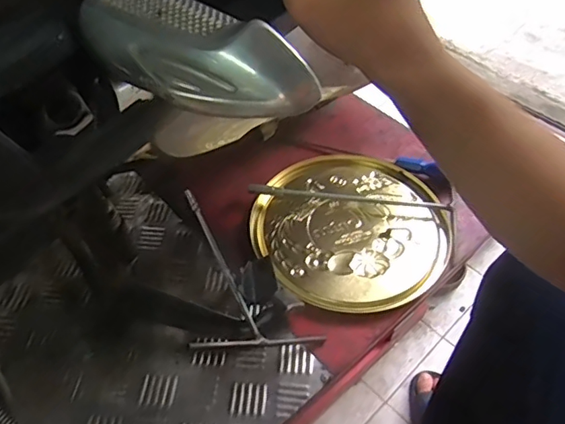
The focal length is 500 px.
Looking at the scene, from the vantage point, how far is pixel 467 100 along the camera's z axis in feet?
0.901

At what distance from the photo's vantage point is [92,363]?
0.543 m

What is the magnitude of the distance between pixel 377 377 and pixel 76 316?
0.645 meters

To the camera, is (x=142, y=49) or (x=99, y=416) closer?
(x=142, y=49)

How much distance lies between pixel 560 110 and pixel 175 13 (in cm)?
168.2

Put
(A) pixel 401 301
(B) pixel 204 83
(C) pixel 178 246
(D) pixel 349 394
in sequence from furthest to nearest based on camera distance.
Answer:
(D) pixel 349 394, (C) pixel 178 246, (A) pixel 401 301, (B) pixel 204 83

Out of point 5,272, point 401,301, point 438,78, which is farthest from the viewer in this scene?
point 401,301

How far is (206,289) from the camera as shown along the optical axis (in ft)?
1.991

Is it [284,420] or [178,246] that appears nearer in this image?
[284,420]

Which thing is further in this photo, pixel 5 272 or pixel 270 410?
pixel 270 410

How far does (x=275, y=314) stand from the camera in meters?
0.555

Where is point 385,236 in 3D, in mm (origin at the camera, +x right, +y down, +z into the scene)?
(137, 33, 663)

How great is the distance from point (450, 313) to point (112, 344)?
2.509 ft

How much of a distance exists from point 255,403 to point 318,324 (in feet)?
0.375

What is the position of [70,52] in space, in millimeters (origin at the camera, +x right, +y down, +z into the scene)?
(-89, -67, 208)

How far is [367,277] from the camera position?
61.2cm

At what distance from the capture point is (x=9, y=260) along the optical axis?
1.027ft

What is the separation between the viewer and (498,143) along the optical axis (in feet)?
0.958

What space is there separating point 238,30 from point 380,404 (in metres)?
0.916

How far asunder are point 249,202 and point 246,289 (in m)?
0.150

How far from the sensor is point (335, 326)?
1.894 feet

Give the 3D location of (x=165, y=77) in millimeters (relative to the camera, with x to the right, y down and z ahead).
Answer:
(-44, -51, 187)

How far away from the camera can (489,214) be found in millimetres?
333
